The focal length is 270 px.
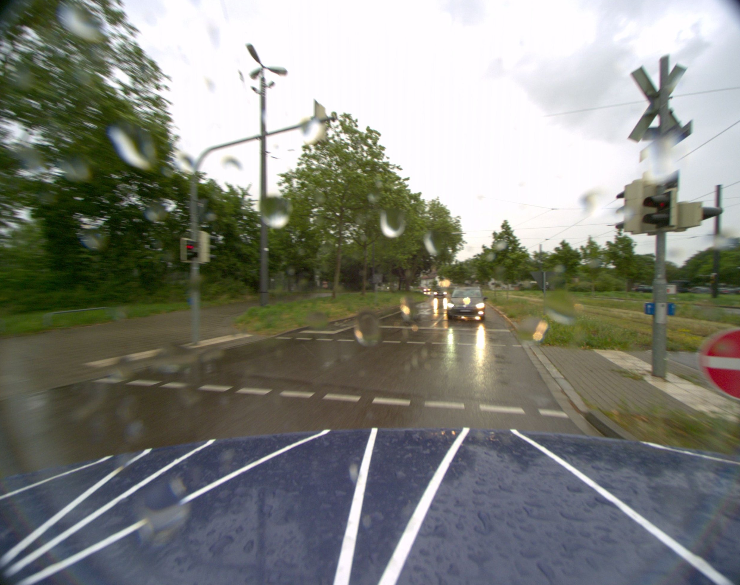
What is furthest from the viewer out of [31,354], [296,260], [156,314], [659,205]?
[296,260]

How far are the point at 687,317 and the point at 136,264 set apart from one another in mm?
29454

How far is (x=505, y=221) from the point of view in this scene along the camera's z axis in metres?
21.5

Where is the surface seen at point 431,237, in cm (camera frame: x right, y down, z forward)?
(932, -837, 4088)

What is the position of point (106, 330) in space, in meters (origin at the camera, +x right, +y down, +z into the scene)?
(-9.25, 1.32, 9.72)

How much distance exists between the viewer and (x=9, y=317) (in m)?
10.7

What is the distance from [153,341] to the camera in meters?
8.28

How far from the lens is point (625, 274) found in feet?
72.8

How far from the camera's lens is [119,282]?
15.1 meters

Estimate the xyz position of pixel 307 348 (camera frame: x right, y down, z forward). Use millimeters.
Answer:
(-1794, 1606, 7820)

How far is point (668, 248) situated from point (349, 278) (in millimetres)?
41074

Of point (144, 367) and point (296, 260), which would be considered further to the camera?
point (296, 260)

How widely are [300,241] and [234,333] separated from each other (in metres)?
21.2

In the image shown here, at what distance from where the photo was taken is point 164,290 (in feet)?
56.6

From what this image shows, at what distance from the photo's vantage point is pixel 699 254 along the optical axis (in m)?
73.6

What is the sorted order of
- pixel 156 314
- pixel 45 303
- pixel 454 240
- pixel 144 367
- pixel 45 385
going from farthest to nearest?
pixel 454 240 → pixel 45 303 → pixel 156 314 → pixel 144 367 → pixel 45 385

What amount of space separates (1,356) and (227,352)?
4.86 metres

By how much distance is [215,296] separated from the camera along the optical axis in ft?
60.0

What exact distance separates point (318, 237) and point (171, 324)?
17.5 m

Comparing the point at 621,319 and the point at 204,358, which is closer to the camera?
the point at 204,358

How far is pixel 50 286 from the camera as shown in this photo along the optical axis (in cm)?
1468

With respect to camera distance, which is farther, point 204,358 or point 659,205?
point 204,358

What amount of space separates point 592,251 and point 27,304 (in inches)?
1602
